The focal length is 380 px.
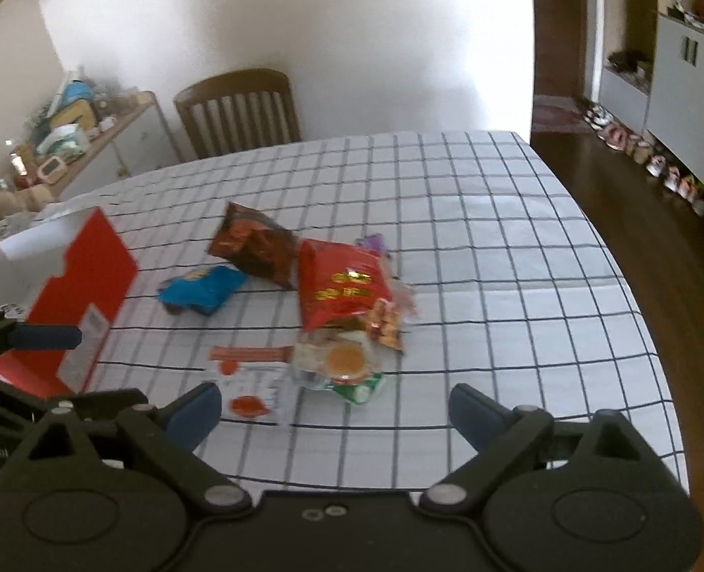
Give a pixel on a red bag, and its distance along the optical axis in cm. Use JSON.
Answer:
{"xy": [339, 286], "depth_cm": 27.3}

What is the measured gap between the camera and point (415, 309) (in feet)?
1.033

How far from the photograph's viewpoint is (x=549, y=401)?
243 millimetres

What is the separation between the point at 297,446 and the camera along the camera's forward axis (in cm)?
25.2

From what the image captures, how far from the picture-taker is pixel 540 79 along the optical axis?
221.1cm

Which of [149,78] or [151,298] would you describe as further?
[149,78]

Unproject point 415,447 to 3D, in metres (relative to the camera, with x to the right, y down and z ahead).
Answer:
(0.044, 0.110, 0.239)

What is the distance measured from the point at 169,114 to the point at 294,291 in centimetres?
112.4

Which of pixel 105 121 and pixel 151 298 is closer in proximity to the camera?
pixel 151 298

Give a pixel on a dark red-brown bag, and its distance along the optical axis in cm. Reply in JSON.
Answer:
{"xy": [254, 243], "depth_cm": 33.5}

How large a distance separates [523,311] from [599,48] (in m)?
2.788

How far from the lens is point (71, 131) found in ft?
2.455

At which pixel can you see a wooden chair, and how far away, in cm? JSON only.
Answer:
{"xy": [239, 105], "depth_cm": 107.6}

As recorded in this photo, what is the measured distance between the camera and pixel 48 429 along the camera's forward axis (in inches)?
2.41

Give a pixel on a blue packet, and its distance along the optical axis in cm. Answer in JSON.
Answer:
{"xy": [204, 290], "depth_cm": 31.8}

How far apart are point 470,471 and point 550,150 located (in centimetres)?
224.2

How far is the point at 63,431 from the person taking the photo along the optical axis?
65 mm

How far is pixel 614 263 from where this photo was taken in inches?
12.63

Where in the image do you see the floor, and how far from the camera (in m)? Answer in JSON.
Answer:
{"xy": [619, 186], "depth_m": 1.561}

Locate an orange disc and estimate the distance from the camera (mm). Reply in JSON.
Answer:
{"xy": [342, 364], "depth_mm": 261}

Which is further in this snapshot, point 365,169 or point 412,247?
point 365,169

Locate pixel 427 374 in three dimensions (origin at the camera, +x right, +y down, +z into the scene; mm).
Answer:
(57, 67, 278)

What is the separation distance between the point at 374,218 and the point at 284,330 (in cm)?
16.8
